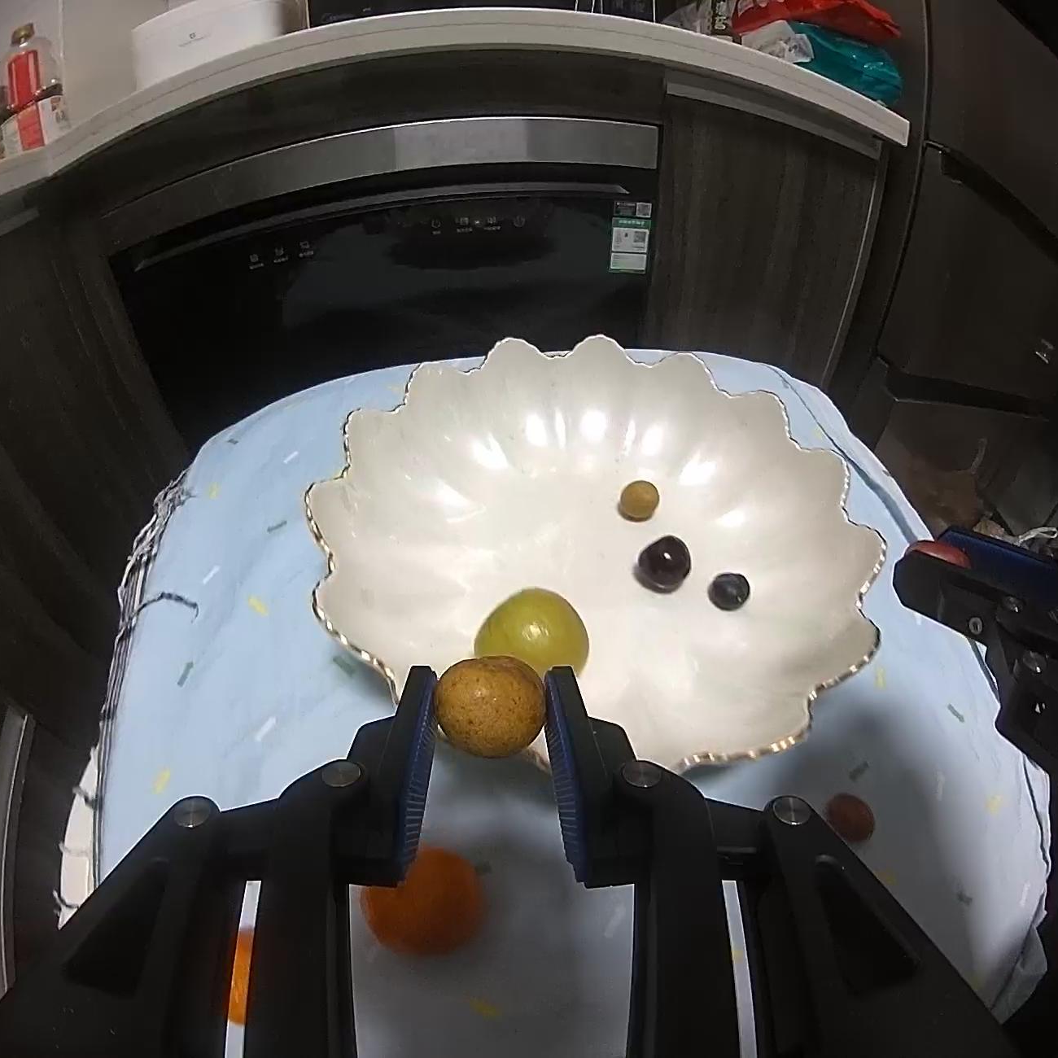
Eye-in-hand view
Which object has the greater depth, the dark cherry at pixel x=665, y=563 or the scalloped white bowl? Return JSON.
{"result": "scalloped white bowl"}

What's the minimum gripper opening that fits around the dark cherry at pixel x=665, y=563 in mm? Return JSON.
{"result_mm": 29}

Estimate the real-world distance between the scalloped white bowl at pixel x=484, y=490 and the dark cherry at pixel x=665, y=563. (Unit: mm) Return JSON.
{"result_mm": 116}

